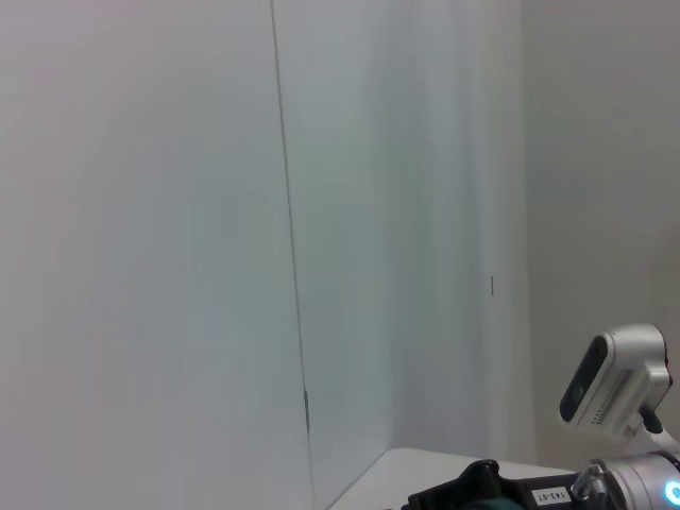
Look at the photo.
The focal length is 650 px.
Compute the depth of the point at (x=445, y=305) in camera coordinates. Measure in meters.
1.08 m.
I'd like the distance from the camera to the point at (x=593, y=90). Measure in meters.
1.58 m.
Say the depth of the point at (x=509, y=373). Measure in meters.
1.47 m.
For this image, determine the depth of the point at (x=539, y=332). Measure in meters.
1.67 m.
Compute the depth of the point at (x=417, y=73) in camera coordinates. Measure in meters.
0.96 m.
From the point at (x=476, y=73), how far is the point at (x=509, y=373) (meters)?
0.67 m.
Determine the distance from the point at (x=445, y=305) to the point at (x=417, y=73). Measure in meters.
0.38 m.
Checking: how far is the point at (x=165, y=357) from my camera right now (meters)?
0.50 m.
